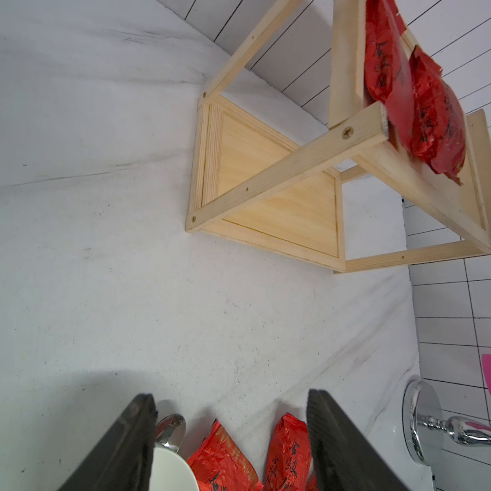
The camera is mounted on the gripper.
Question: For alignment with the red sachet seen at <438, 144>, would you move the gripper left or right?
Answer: Right.

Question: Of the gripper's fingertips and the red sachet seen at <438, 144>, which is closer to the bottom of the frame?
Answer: The gripper's fingertips.

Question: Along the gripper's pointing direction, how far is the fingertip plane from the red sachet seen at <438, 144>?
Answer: About 5.8 inches.

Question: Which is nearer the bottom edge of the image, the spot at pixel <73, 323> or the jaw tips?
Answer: The jaw tips.

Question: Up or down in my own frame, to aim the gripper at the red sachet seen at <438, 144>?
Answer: Up.

